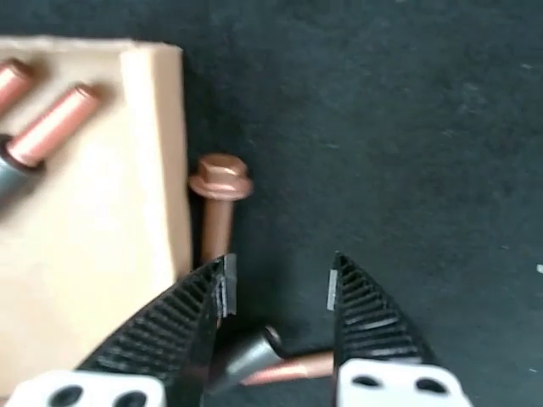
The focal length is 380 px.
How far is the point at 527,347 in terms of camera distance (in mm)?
176

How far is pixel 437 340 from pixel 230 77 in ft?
0.471

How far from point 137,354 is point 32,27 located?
10.5 centimetres

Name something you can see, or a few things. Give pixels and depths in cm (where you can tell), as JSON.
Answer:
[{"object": "cardboard box", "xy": [153, 127]}, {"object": "loose copper bolt", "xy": [218, 198], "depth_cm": 13.8}]

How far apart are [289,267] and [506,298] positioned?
0.305 feet

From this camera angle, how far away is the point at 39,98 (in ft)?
0.442

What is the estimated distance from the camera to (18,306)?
0.177 metres

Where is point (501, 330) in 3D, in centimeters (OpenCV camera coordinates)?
(10.5, 5.9, 17.1)

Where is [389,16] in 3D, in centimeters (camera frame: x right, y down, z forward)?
(3.7, -5.3, 11.4)

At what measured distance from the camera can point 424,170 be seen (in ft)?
0.451

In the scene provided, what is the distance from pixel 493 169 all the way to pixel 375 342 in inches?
3.44

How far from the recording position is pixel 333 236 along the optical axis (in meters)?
0.150

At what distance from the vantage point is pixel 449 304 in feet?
0.539

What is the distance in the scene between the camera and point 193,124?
0.132m

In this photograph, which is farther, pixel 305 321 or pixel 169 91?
pixel 305 321

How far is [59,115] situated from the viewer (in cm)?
12.7

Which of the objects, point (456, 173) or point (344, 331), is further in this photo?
point (456, 173)
